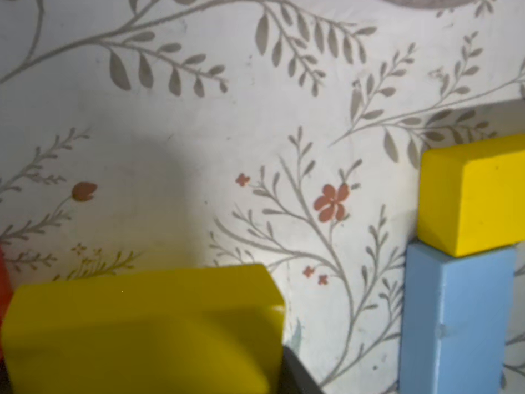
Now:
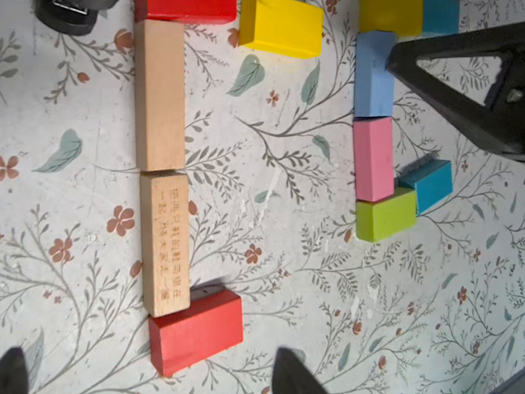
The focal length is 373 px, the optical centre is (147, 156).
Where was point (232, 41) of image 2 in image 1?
hidden
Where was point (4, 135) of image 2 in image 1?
out of view
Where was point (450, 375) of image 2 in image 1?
out of view
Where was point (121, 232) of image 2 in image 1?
out of view
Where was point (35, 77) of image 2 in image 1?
out of view
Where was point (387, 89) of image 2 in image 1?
[481, 368]
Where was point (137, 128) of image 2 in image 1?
out of view
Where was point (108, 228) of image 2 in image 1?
out of view
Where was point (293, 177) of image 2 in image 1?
out of view
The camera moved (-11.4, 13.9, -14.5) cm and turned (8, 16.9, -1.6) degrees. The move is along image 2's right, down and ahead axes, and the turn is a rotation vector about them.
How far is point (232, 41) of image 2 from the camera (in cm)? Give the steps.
Same point in image 1: hidden, so can't triangulate
Depth by eye ≈ 23.7 cm
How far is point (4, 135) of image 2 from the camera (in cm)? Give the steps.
Same point in image 1: out of view, so can't triangulate
Depth by eye ≈ 17.8 cm
